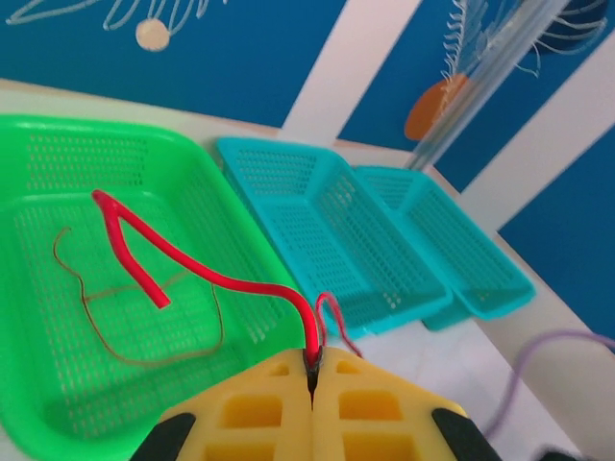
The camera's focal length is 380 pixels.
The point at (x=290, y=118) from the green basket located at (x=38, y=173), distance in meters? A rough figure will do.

0.35

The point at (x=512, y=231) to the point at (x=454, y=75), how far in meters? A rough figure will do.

0.33

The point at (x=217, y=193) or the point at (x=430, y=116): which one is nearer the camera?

point at (x=217, y=193)

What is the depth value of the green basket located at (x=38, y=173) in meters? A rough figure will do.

0.43

